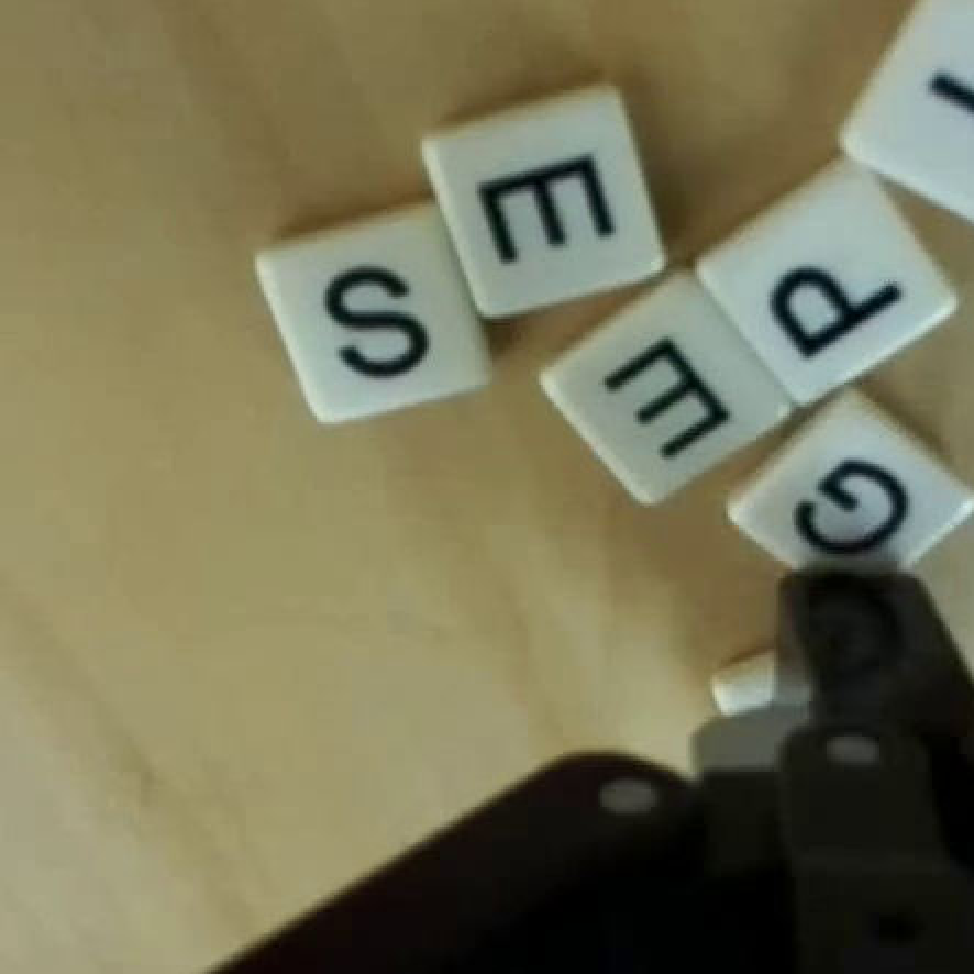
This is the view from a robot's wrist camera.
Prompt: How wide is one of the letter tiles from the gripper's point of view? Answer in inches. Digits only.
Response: 0.7

